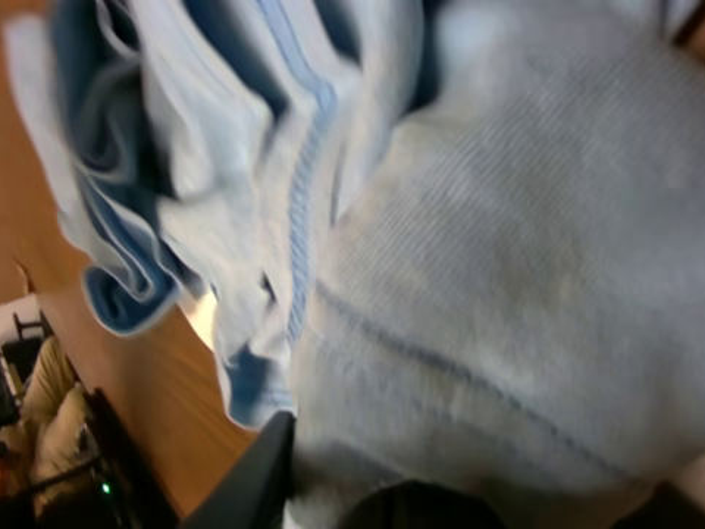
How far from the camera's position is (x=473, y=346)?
0.070 meters

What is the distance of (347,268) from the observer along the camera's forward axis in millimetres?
75

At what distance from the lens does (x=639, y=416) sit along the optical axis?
68 mm

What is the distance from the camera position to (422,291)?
70 millimetres

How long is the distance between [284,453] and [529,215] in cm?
5.3

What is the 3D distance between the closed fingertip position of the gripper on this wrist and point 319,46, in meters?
0.079

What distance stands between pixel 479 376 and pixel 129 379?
41.2 cm

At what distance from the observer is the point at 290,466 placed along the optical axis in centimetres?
8.2

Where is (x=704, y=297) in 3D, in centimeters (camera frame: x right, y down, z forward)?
(4.6, 0.4, 6.3)

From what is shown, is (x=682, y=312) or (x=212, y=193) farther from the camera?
(x=212, y=193)

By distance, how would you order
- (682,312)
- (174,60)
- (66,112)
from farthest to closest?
(66,112) → (174,60) → (682,312)

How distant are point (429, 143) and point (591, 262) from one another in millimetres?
28

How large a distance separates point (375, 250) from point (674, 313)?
0.135 ft

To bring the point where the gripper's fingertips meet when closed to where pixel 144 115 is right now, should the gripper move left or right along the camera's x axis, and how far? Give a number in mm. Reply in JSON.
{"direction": "left", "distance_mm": 78}

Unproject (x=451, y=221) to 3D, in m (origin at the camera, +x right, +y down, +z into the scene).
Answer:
(0.014, -0.006, 0.068)

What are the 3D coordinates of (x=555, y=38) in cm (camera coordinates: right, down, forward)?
(2.9, -3.2, 6.8)

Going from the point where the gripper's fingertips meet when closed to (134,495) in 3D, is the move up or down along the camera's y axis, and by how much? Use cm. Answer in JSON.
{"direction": "down", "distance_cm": 17.6}

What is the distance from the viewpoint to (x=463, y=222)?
0.223ft

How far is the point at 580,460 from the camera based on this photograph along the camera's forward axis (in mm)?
69

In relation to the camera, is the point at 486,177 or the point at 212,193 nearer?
the point at 486,177

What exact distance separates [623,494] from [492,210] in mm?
47

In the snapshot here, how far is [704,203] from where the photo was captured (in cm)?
6.3

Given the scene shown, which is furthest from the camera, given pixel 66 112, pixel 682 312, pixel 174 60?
pixel 66 112

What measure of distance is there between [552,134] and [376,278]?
0.032 m

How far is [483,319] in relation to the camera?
0.069m

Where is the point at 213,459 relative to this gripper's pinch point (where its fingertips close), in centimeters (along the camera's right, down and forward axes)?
(-8.3, 8.7, 20.0)
